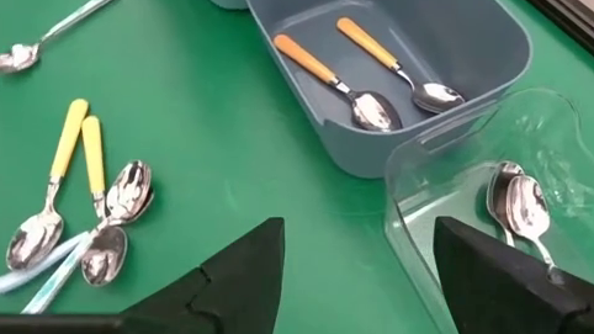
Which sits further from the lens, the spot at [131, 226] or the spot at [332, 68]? spot at [332, 68]
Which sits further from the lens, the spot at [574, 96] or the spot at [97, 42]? spot at [97, 42]
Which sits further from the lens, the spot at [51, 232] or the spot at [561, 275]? spot at [51, 232]
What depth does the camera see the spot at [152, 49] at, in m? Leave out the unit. 0.487
